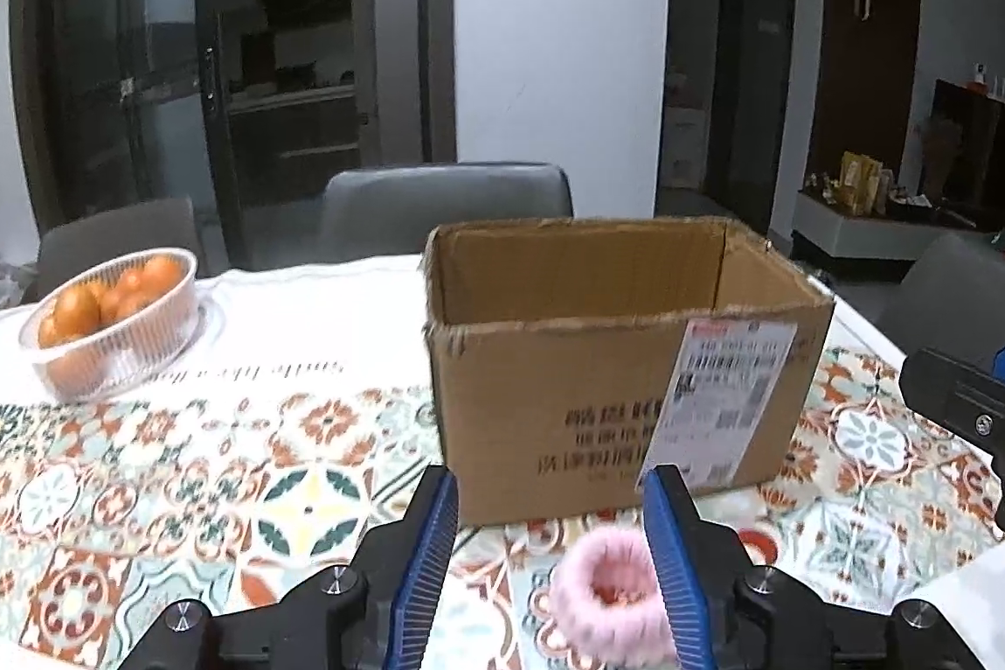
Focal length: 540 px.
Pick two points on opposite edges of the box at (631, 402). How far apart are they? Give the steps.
Physical size: about 20.1 cm
Edges: (626, 221), (634, 504)
Size in the image = sqrt((634 - 626)^2 + (504 - 221)^2) = 283 px
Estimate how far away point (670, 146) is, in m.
3.40
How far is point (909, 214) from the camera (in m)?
2.17
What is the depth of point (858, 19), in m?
1.93
